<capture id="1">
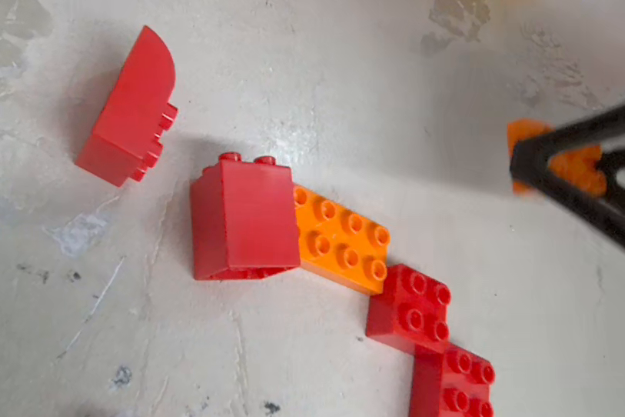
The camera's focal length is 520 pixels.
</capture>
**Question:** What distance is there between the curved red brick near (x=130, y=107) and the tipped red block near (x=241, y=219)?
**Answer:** approx. 5.5 centimetres

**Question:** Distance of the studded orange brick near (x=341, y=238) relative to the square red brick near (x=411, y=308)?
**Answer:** approx. 4.2 centimetres

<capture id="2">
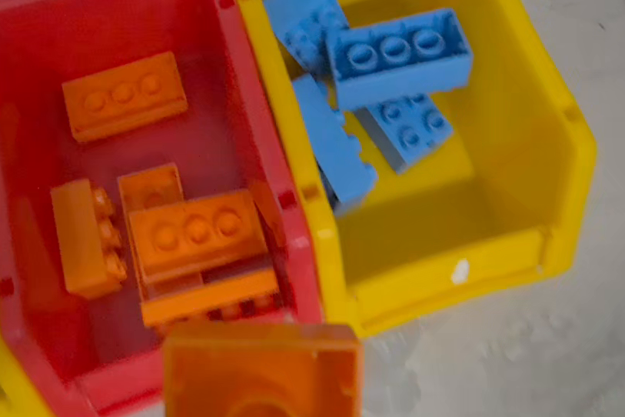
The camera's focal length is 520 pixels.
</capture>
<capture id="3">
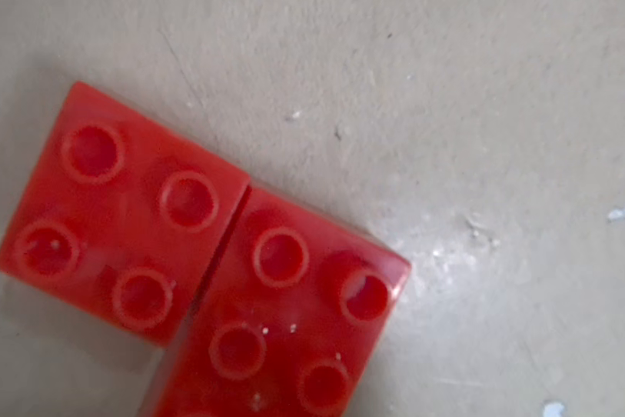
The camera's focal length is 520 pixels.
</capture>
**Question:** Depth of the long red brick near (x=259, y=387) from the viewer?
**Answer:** approx. 8.9 centimetres

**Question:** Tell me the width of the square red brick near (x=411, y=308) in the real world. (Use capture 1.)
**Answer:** approx. 3.6 centimetres

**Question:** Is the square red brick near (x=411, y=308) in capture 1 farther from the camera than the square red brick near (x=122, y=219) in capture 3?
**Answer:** yes

